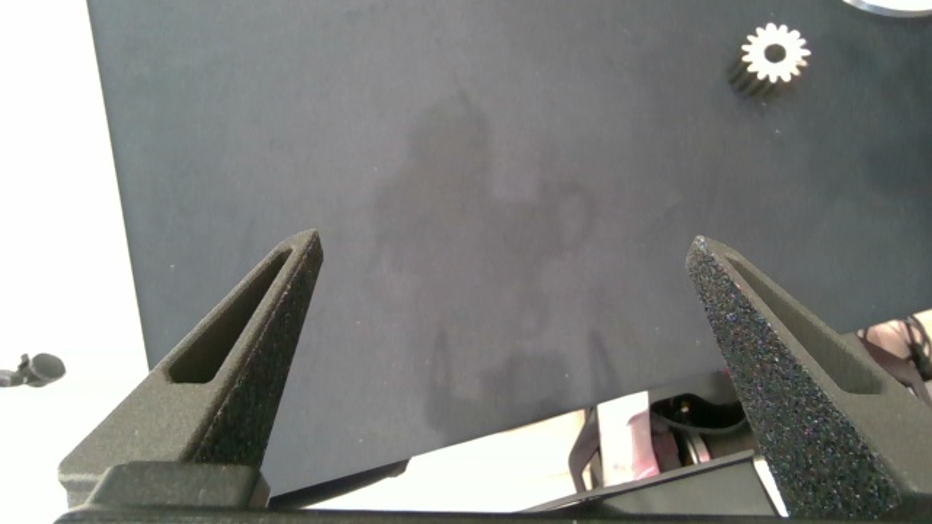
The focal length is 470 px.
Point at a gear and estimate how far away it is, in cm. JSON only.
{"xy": [772, 60], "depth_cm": 32.3}
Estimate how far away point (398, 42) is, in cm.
37.2
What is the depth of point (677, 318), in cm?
32.6
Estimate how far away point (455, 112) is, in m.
0.36
